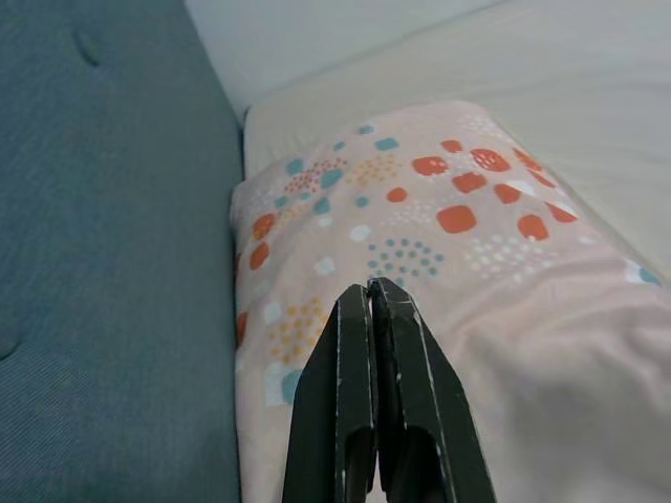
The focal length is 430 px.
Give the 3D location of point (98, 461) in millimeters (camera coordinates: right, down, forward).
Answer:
(-100, 87, 177)

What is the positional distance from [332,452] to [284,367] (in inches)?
9.96

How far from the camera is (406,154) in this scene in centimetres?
43.1

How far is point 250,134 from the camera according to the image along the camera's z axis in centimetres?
77.0

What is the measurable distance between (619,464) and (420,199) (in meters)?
0.229

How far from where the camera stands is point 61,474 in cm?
15.8

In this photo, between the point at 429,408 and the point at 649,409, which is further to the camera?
the point at 649,409

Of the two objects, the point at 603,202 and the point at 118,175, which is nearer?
the point at 118,175

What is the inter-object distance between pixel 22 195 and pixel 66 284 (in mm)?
42

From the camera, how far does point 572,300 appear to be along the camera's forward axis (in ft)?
0.957

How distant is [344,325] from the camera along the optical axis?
83 millimetres

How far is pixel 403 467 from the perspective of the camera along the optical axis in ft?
0.222

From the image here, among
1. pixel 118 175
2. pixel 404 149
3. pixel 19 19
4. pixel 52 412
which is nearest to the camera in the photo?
pixel 52 412

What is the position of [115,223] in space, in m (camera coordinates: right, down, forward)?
(-0.129, -0.016, 0.248)

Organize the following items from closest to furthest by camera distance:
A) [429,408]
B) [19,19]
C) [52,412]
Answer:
[429,408] < [52,412] < [19,19]

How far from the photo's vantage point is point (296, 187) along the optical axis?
454 mm

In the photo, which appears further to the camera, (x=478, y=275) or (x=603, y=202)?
(x=603, y=202)

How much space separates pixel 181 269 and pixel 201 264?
0.044m

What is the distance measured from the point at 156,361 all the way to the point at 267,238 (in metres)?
0.185

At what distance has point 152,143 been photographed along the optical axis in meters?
0.338

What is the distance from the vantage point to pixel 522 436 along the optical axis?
243 millimetres

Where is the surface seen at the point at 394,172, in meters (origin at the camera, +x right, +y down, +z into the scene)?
(0.052, -0.074, 0.410)

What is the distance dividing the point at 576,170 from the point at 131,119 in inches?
18.35
